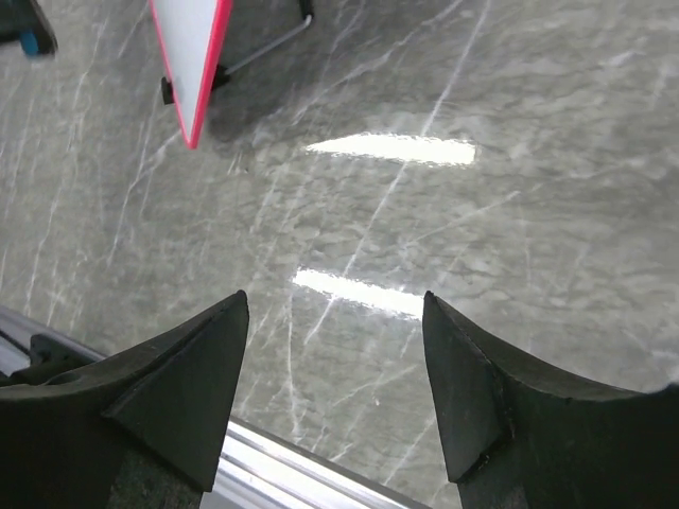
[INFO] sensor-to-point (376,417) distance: 36.0 centimetres.
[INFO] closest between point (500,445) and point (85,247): Point (500,445).
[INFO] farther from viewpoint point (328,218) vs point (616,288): Point (328,218).
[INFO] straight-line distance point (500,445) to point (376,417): 30.1 centimetres.
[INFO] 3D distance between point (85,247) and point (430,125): 46.4 centimetres.
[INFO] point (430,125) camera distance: 31.8 centimetres.
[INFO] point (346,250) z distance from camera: 36.0 centimetres.
